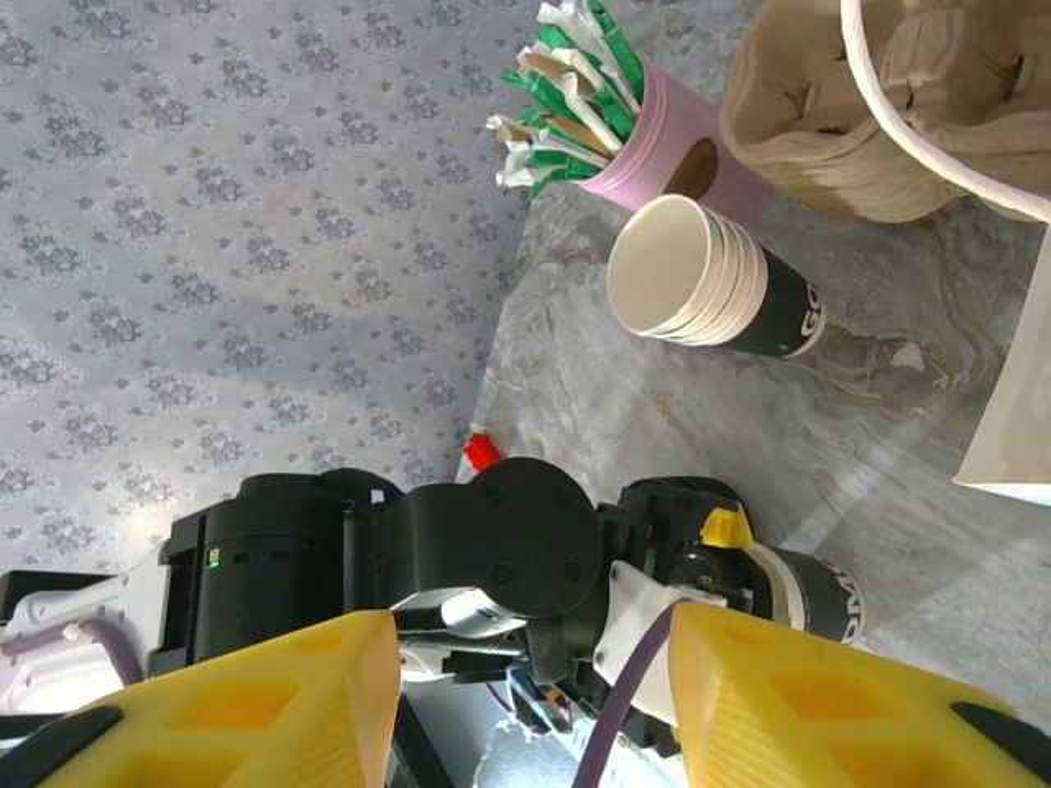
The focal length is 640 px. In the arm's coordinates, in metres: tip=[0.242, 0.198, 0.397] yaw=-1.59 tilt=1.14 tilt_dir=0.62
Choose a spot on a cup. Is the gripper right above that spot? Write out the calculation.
Cup: pixel (815, 595)
Going straight down, the gripper lands: right of the picture
Offset right in the picture ≈ -0.129 m
Offset up in the picture ≈ 0.025 m
Picture right, in the arm's axes = (cos(yaw), sin(yaw)) = (cos(-1.59), sin(-1.59)) = (-0.019, -1.000)
Picture up, in the arm's axes = (-sin(yaw), cos(yaw)) = (1.000, -0.019)
Move = offset right × picture right + offset up × picture up = -0.129 × (-0.019, -1.000) + 0.025 × (1.000, -0.019) = (0.027, 0.129) m
Goal = tip + move = (0.242, 0.198) + (0.027, 0.129) = (0.269, 0.327) m
Length of the move = √(0.027² + 0.129²) = 0.132 m
Lined up (within 0.02 m)? 0.132 ≥ 0.02, so no
